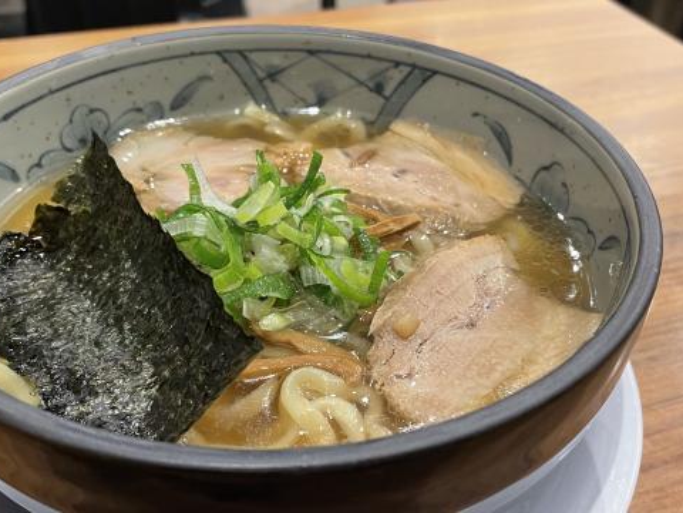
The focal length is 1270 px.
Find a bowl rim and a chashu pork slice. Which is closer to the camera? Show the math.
Bowl rim: pixel (242, 458), depth ≈ 27.4 cm
Chashu pork slice: pixel (414, 175), depth ≈ 44.4 cm
Compare the depths: 27.4 < 44.4
Answer: bowl rim
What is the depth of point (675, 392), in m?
0.401
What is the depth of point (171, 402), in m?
0.330
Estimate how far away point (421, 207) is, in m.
0.431
